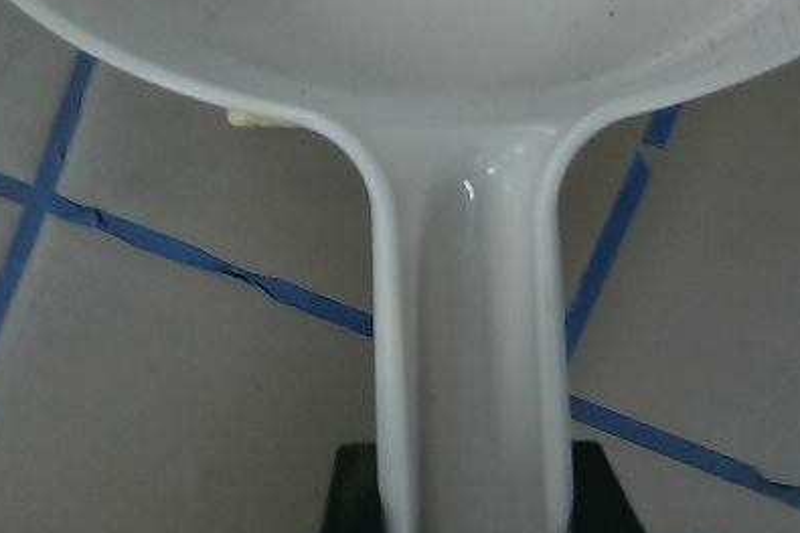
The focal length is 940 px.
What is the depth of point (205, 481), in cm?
42.4
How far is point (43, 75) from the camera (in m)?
0.406
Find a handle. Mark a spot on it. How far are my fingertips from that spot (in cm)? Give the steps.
Where the fingertips would meet: pixel (468, 507), depth ≈ 16.0 cm
Handle: pixel (470, 400), depth ≈ 14.7 cm
Forward = object depth - fingertip depth = 14.7 - 16.0 = -1.3 cm
Right of the fingertips ≈ 0.0 cm
Down from the fingertips ≈ -2.2 cm
Straight-line distance = sqrt(forward^2 + right^2 + down^2) = sqrt((-1.3)^2 + 0.0^2 + (-2.2)^2) = 2.6 cm
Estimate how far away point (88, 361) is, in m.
0.420
